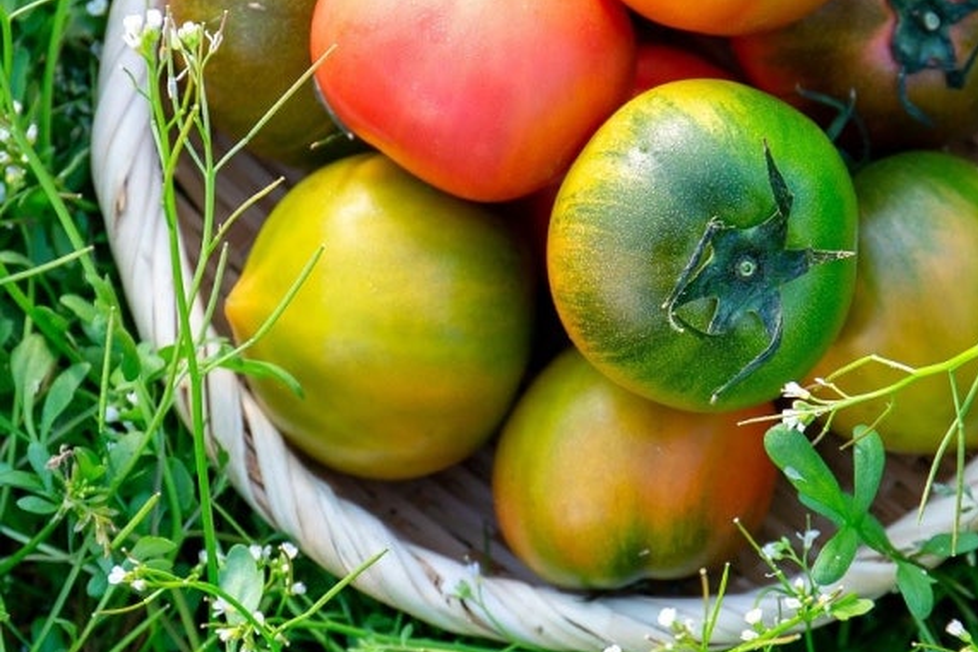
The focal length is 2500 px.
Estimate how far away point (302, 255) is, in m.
0.56
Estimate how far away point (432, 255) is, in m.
0.56
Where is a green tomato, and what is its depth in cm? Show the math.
Location: (704, 243)
Edges: (680, 404), (728, 82)
Size in the image = √((728 − 680)² + (404 − 82)²) = 326 px
Real size ≈ 6.7 cm
Distance = focal length × real size ÷ size in the image = 2500 × 6.7 ÷ 326 = 51.4 cm
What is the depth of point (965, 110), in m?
0.58
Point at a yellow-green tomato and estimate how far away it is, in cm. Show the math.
Location: (386, 319)
Edges: (327, 165), (437, 469)
Size in the image = √((437 − 327)² + (469 − 165)²) = 323 px
Real size ≈ 7.2 cm
Distance = focal length × real size ÷ size in the image = 2500 × 7.2 ÷ 323 = 55.7 cm
